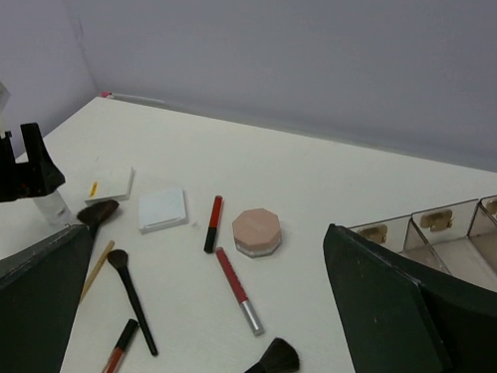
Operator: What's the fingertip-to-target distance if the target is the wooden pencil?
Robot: about 17.7 inches
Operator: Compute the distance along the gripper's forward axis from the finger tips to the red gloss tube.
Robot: about 1.9 inches
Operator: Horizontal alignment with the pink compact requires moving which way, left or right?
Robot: right
